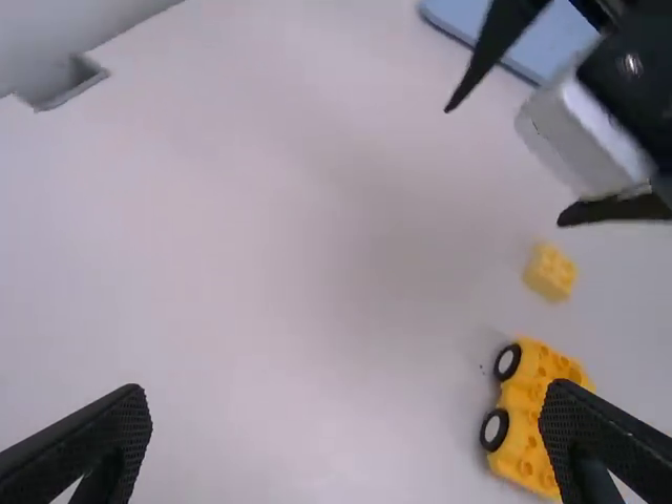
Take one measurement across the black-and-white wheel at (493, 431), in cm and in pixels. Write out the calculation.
Real size ≈ 2.7 cm
Edge pixels: (487, 450), (501, 409)
Size in the image = √((501 - 487)² + (450 - 409)²) = 43 px
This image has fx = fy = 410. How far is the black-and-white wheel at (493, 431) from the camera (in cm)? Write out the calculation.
Depth = focal length × real size / size in the image = 410 × 2.7 / 43 = 25.7 cm
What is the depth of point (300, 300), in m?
0.284
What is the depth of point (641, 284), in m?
0.378
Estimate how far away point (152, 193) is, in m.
0.294
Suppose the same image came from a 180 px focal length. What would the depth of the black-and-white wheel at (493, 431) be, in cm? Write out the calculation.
Depth = focal length × real size / size in the image = 180 × 2.7 / 43 = 11.3 cm
